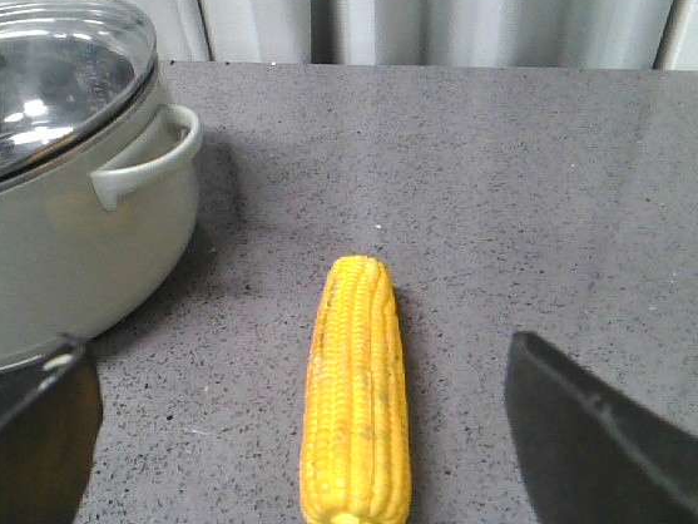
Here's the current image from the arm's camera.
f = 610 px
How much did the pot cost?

Can't tell from the photo.

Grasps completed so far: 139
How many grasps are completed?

139 grasps have been completed.

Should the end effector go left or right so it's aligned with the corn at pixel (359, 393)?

The answer is right.

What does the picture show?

A yellow ear of corn lies on a speckled grey surface near a lidded pot, with blurry dark gripper fingers at the lower edges.

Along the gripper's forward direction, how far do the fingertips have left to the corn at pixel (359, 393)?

13.8 cm more.

